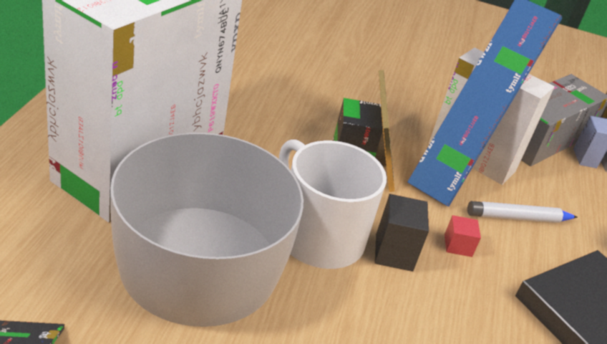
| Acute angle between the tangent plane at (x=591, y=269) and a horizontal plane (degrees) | 0 |
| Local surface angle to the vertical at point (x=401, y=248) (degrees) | 0 |
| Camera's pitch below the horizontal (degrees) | 38 |
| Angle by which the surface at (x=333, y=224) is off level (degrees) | 90 |
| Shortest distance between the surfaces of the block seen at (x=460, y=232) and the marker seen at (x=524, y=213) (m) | 0.032 |
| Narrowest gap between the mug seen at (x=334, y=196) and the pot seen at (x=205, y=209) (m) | 0.005 |
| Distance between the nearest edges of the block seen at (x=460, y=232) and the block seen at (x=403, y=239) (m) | 0.034 |
